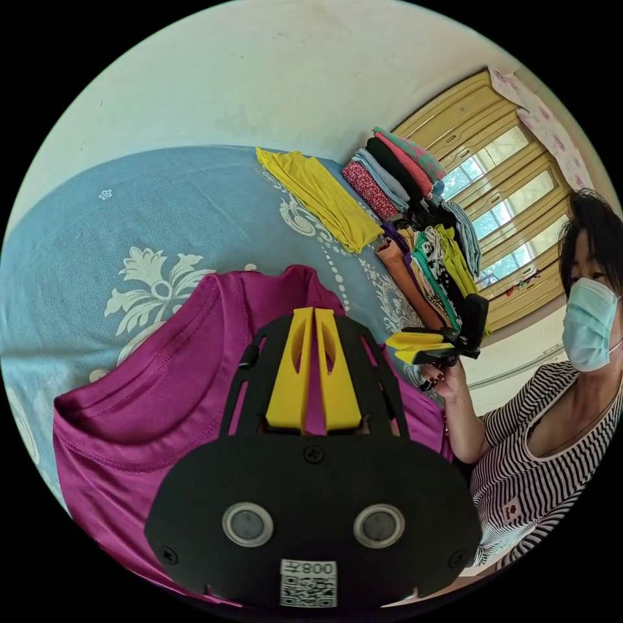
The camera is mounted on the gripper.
the surface at (350,241) z distance from camera: 544 millimeters
the surface at (158,230) distance from viewpoint: 228 millimeters
the surface at (161,398)/the surface at (418,188) closer to camera: The surface at (161,398)
depth to the surface at (387,319): 538 millimeters
